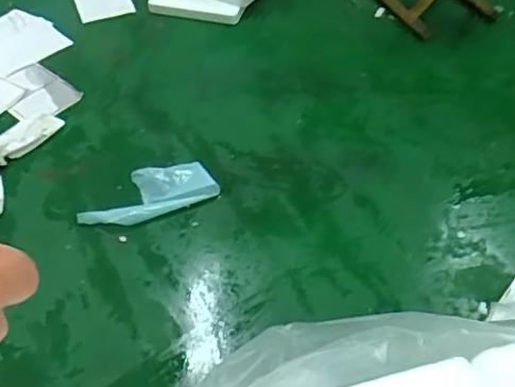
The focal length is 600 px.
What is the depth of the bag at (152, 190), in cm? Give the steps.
Endpoints: (76, 219), (209, 173)
Actual size ≈ 27.1 cm
Size in the image = sqrt((209 - 76)^2 + (219 - 173)^2) = 141 px
Depth = focal length * actual size / size in the image = 600 * 27.1 / 141 = 115.3 cm
